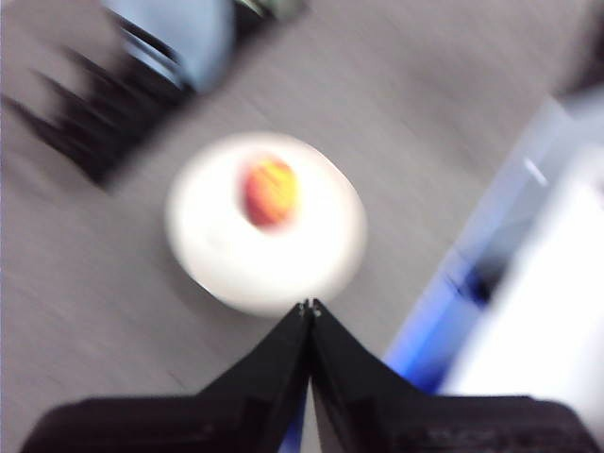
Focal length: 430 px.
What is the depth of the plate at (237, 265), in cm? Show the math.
True span ≈ 20.2 cm
Edge pixels: (210, 293), (323, 155)
Span in pixels = √((323 − 210)² + (293 − 155)²) = 178 px
Depth = focal length × true span ÷ span in pixels = 430 × 20.2 ÷ 178 = 48.8 cm
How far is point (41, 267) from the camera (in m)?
0.477
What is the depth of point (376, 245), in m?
0.474
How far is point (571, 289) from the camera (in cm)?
43.7
